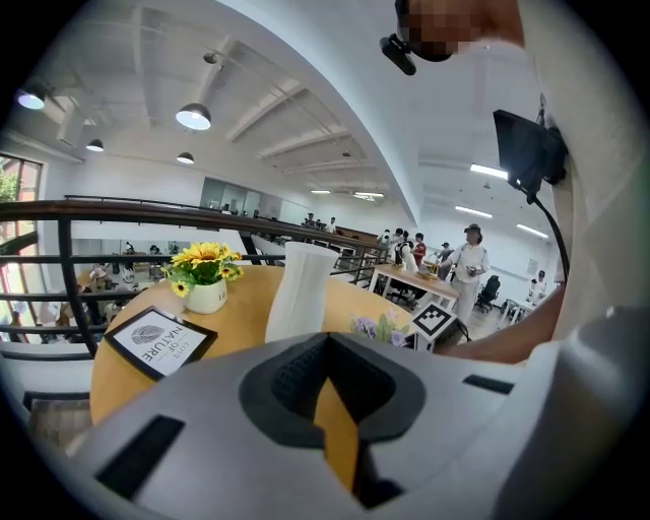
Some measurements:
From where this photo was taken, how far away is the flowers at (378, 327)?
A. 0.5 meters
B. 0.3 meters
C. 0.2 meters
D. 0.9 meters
B
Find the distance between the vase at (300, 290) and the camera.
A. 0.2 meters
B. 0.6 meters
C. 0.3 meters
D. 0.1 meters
A
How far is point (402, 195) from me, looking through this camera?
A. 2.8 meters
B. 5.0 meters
A
